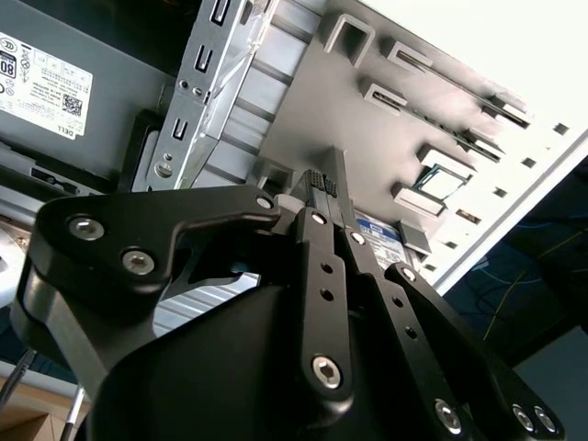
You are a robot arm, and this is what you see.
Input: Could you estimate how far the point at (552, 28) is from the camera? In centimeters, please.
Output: 30
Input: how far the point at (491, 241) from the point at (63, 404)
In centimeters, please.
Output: 107
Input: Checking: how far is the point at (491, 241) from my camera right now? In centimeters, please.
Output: 42
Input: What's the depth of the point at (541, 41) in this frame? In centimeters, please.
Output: 31
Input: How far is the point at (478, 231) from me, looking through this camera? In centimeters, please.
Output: 41
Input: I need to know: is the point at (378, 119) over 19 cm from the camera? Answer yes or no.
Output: Yes
